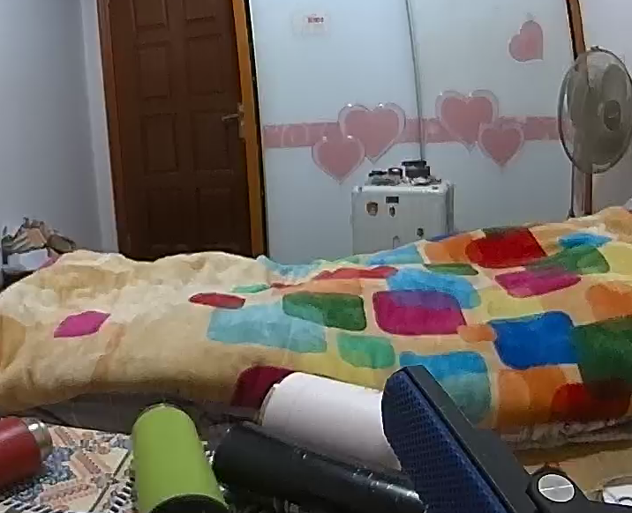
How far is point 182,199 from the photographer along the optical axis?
2956 mm

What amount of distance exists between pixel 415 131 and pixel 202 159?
1.23m

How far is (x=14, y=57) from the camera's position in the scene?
79.81 inches

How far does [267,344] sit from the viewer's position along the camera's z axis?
77.9 centimetres

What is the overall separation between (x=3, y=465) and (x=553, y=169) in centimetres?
233.3

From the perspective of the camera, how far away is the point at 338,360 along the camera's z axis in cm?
78.2

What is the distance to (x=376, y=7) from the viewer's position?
7.026ft

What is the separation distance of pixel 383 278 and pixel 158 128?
2197 millimetres

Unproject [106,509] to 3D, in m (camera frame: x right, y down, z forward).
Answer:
(-0.164, 0.220, 0.406)

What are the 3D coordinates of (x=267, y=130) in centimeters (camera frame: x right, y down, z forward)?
(-19.5, -53.3, 228.8)

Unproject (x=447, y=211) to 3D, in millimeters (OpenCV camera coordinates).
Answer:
(488, -152, 1954)

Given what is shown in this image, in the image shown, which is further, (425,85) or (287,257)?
(287,257)

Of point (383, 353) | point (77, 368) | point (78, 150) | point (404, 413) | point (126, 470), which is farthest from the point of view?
point (78, 150)

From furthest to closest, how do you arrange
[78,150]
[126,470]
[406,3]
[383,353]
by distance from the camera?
[78,150] > [406,3] > [383,353] > [126,470]

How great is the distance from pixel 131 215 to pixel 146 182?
21.9cm

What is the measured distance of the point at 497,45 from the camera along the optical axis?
2.14 meters

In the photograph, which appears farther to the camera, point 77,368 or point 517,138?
point 517,138

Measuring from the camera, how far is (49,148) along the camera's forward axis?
2.38 metres

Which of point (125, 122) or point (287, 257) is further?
point (125, 122)

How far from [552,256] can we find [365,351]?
0.55 metres

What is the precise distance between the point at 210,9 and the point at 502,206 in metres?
1.81

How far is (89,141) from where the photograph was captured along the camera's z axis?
281.8 centimetres

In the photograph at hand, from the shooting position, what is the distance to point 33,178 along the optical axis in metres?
2.23
